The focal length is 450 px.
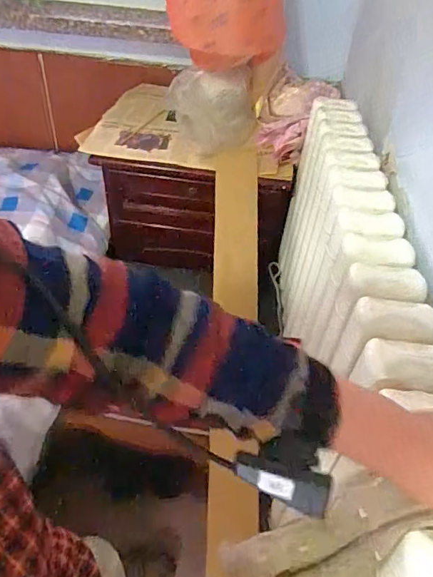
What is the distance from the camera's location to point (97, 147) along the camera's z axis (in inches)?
40.13

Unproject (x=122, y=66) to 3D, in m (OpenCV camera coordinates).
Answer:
(-0.313, -0.744, 1.420)

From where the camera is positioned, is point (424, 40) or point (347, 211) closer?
point (347, 211)

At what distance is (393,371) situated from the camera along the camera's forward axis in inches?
18.08

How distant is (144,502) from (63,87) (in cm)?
134.7

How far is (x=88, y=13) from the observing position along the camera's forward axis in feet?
3.732

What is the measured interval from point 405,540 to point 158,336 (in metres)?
0.251

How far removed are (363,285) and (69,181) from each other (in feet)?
3.586

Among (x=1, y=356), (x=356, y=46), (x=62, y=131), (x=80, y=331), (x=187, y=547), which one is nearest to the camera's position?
(x=1, y=356)

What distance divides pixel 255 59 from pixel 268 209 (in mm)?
373

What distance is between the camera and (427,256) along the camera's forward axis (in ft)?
2.134

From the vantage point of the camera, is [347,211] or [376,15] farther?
[376,15]

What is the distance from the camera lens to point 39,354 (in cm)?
25.3

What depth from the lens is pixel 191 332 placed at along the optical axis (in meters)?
0.318

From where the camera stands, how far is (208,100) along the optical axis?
112.9cm

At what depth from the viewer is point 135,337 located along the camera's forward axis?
0.304m

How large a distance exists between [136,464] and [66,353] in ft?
3.372

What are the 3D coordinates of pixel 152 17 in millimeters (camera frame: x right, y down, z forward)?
(-181, -769, 1185)

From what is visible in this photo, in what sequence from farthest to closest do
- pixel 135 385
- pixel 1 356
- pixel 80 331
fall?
1. pixel 135 385
2. pixel 80 331
3. pixel 1 356

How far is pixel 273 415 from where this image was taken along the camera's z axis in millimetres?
332

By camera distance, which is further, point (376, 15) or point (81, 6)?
point (376, 15)

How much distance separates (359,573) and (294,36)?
149.2cm

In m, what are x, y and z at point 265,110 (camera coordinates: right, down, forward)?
(0.135, -0.490, 1.171)
